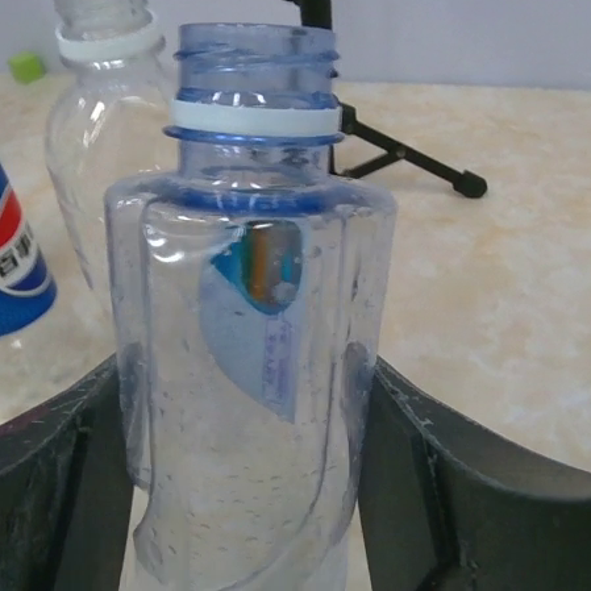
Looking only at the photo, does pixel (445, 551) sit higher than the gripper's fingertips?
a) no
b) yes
a) no
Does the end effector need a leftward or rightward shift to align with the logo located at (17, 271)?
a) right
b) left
b) left
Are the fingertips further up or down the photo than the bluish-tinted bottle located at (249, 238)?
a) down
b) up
a) down
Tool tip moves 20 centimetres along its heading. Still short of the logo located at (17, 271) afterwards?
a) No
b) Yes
a) No
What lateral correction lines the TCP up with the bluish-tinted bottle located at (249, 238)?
Right 0.2 centimetres.
